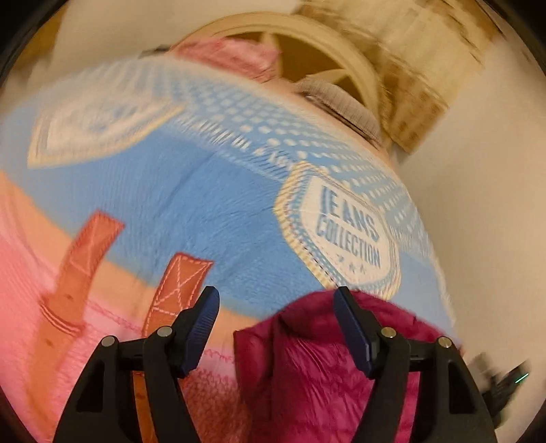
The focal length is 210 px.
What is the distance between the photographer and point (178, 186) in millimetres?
276

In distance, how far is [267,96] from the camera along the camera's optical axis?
0.776m

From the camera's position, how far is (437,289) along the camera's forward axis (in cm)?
49.7

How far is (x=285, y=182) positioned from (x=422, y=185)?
198.7 centimetres

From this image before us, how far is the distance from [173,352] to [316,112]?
1.157 metres

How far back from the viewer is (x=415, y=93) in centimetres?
106.5

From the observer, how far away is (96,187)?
205 mm

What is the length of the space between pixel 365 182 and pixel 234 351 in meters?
0.638

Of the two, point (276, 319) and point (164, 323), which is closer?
point (164, 323)

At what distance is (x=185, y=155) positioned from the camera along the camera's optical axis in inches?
12.60

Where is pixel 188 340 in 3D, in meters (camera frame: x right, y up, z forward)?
(-0.033, -0.040, 0.069)

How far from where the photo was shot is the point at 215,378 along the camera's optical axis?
0.525ft

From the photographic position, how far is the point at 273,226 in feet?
1.036

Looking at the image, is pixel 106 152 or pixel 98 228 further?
pixel 106 152

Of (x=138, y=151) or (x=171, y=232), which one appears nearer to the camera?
(x=171, y=232)

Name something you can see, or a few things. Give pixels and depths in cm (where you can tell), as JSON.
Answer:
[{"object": "arched cream headboard", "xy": [355, 68], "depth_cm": 107.5}, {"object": "magenta puffer jacket", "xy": [307, 368]}, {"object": "bedspread", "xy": [212, 211], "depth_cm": 27.8}, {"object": "bed", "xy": [191, 211], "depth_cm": 26.2}]

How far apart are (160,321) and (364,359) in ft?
0.588

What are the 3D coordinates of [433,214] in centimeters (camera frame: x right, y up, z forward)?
(146.6, 19.6, 154.7)
